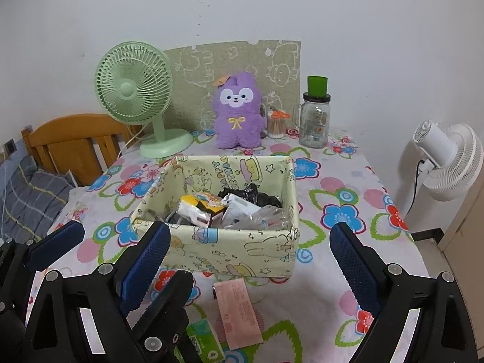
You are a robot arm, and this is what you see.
relative to the camera, is the pink card located at x=238, y=316 farther or closer than the purple plush toy located at x=240, y=122?
Answer: closer
Is the purple plush toy located at x=240, y=122 narrow enough for gripper fingers that max out at 20 cm? (yes/no)
Answer: yes
For moving the purple plush toy located at x=240, y=122 to the pink card located at x=238, y=316, state the direction in the image: up or down.
Answer: down
